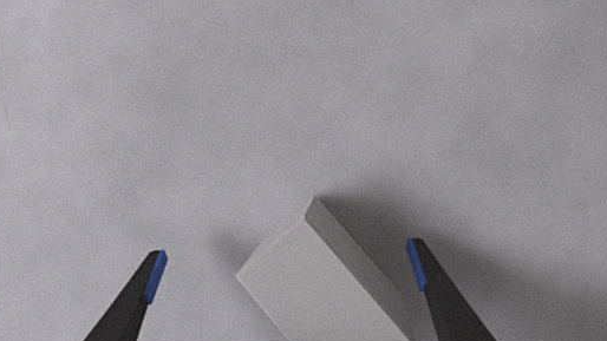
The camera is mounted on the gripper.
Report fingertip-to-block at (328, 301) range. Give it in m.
0.034 metres
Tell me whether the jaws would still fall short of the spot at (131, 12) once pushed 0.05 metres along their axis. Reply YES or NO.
YES
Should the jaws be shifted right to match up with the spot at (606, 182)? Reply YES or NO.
YES
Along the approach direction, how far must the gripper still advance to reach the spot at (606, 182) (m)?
0.011 metres
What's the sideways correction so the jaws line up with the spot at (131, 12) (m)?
0.073 metres to the left
